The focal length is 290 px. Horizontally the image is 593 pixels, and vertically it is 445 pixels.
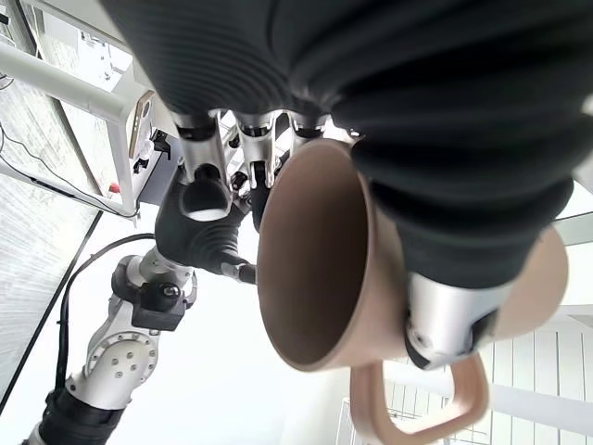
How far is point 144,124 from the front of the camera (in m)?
0.662

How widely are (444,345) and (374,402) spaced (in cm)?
3.0

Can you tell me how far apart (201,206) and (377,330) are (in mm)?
92

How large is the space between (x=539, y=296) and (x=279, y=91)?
0.120 m

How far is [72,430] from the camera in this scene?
0.788 feet

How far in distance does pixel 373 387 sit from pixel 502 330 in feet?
0.186

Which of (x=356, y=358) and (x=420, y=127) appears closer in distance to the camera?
(x=420, y=127)

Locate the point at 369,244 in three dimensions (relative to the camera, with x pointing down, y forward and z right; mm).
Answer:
(1, 79, 18)

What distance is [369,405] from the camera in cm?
8.9

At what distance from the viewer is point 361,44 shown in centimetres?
4.9

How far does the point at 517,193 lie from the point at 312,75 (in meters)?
0.044

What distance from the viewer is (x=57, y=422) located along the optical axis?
0.788 feet

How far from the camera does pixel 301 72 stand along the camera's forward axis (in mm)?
61

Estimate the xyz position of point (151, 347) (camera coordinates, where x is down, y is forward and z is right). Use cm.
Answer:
(9.3, 25.3, -13.3)

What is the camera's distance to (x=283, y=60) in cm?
6.2

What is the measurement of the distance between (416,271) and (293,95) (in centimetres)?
6.0

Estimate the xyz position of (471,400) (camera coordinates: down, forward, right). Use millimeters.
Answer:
(61, 111, 64)

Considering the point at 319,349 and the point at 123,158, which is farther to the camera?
the point at 123,158

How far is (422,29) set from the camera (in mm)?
42

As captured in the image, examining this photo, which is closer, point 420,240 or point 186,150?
point 420,240

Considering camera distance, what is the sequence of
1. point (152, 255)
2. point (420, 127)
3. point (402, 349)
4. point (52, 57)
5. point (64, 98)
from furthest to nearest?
point (52, 57), point (64, 98), point (152, 255), point (402, 349), point (420, 127)

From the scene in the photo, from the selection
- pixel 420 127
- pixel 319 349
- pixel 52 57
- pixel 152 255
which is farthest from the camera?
pixel 52 57

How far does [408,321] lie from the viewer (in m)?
0.086
